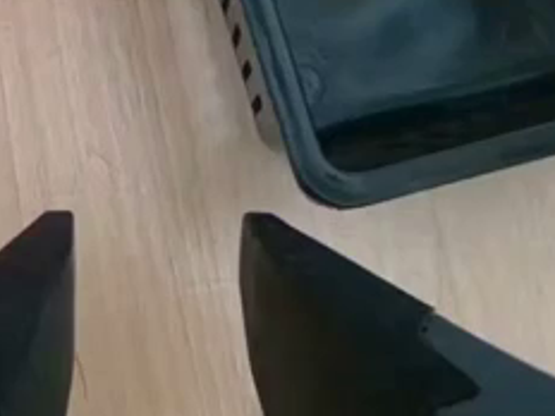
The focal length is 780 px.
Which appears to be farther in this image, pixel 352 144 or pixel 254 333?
pixel 352 144

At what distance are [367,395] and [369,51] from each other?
10.8cm

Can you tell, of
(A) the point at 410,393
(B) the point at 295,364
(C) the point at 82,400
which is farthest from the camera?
(C) the point at 82,400

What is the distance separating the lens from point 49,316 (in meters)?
0.081

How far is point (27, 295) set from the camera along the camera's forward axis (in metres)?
0.077

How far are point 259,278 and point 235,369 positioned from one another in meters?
0.061

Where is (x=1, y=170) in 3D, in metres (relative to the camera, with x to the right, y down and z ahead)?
(-0.054, -0.007, 0.147)

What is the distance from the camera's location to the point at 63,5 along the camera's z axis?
0.506 ft

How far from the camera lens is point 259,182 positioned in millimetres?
163

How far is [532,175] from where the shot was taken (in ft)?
0.591

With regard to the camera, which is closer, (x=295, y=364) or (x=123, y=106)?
(x=295, y=364)

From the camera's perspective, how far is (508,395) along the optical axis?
2.74 inches

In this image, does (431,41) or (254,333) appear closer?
(254,333)

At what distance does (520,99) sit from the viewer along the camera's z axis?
0.172 metres

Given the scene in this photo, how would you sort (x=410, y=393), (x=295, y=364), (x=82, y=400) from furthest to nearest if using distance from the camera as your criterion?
(x=82, y=400)
(x=295, y=364)
(x=410, y=393)

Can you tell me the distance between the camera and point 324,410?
0.085 metres

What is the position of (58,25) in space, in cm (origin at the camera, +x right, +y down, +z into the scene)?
(-4.5, -3.8, 15.3)

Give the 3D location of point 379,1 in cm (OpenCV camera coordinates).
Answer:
(2.1, -4.5, 17.3)

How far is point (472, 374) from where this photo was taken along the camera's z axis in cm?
7.3

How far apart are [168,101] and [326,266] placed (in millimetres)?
74

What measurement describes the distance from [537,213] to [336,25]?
0.058m

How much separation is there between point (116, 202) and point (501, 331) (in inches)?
3.26

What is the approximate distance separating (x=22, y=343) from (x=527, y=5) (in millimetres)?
149
